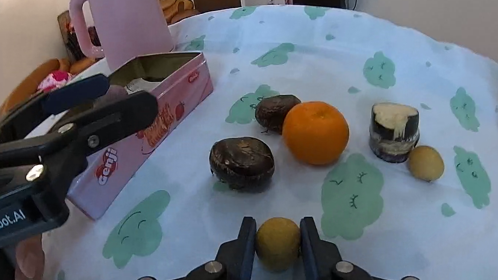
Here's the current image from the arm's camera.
Q1. I'm curious how wide the orange at <315, 130> is.
A1. about 4.6 cm

Q2. what is distance of the dark brown fruit at <272, 110> to the camera
A2. about 17.3 cm

